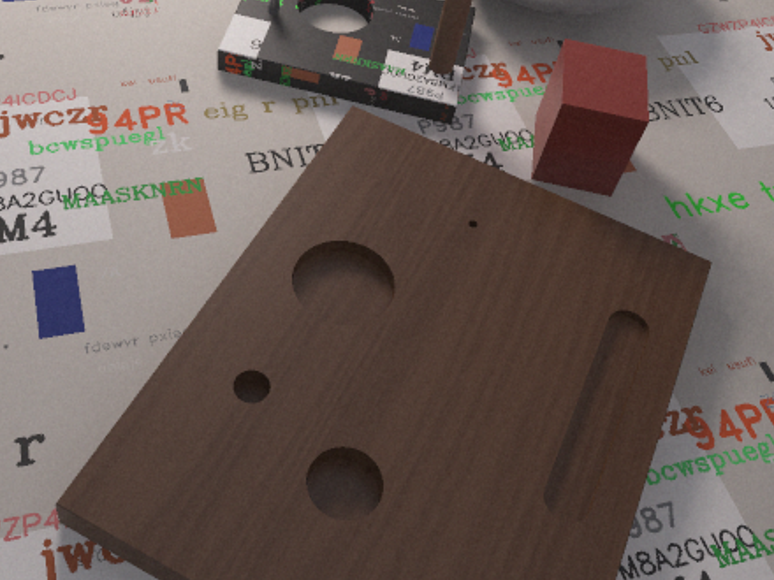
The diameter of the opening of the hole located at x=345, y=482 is 2.6 cm.
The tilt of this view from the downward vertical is 37 deg.
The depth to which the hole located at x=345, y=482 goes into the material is 0.9 cm.
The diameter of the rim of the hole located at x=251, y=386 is 1.3 cm.
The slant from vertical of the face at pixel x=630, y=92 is 90 deg.
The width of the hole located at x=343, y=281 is 4.1 cm.
